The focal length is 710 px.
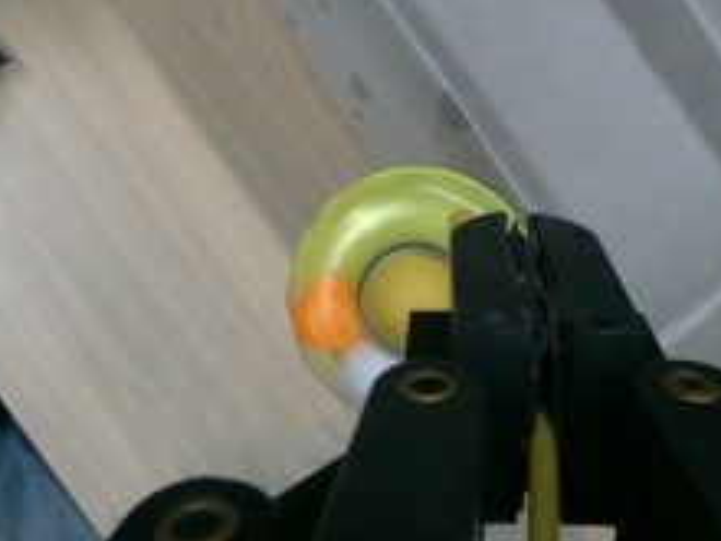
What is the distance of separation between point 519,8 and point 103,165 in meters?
0.301

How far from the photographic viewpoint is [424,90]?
30.5 cm

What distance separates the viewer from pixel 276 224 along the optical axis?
1.571 feet

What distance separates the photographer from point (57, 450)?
464mm

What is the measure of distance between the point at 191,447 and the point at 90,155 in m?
0.195

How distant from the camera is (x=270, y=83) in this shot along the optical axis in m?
0.482

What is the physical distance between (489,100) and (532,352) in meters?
0.428

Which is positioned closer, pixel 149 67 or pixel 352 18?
pixel 352 18

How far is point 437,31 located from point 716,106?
0.218 m

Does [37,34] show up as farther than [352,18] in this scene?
Yes

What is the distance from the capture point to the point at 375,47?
1.069 feet

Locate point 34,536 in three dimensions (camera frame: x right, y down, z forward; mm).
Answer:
(-200, 164, 482)

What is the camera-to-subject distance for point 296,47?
0.483 meters

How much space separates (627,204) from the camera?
49.2 cm

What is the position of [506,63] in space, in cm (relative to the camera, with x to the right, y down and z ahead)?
(10.3, -14.6, 48.9)

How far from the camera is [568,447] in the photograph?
0.082 meters

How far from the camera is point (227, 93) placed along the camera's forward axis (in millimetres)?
480

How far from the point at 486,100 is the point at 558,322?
424 millimetres

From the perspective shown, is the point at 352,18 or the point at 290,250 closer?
the point at 352,18

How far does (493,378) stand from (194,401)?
0.411m

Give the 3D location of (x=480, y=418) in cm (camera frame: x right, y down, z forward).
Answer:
(1.2, 1.4, 7.0)
